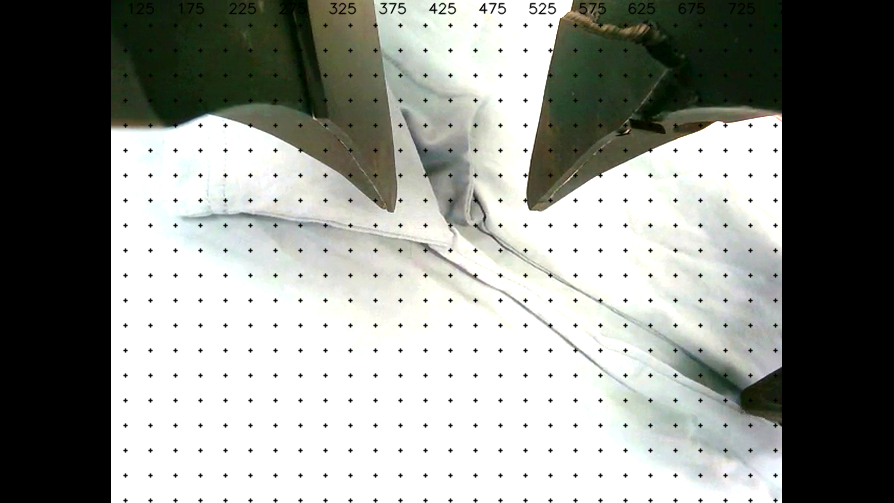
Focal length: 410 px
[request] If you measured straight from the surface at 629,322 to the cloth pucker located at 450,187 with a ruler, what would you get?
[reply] It comes to 12.6 centimetres.
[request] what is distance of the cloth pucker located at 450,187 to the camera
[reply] 21.6 centimetres from the camera.
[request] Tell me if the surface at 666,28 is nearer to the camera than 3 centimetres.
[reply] nope
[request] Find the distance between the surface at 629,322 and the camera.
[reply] Somewhere near 23.0 centimetres.
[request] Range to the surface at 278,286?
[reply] 18.8 centimetres or so.
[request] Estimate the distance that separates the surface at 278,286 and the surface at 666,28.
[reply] Somewhere around 17.6 centimetres.
